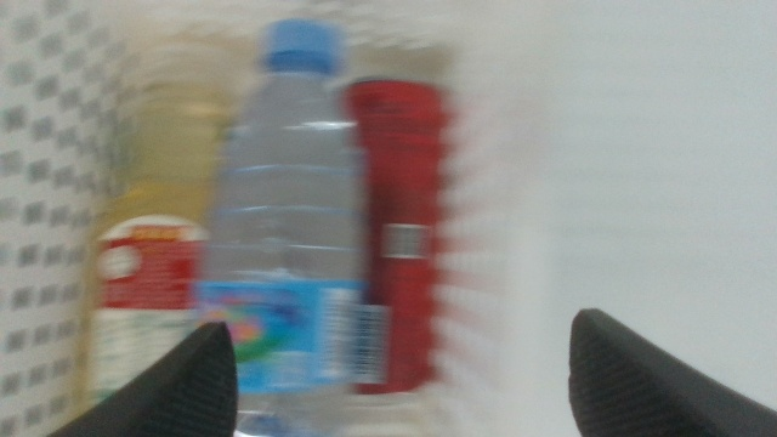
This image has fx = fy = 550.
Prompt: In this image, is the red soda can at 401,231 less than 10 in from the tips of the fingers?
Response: yes

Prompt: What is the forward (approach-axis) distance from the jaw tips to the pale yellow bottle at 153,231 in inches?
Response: 4.4 in

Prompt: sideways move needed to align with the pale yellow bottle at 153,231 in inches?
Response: 4.0 in left

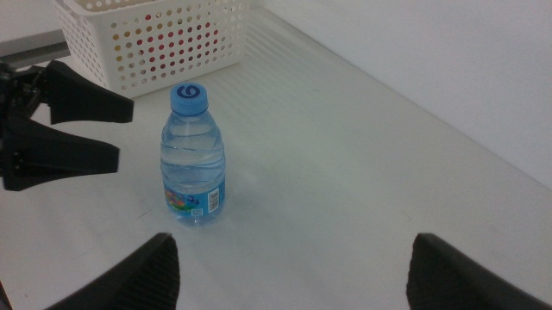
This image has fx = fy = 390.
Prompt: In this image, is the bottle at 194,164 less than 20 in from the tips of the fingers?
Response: yes

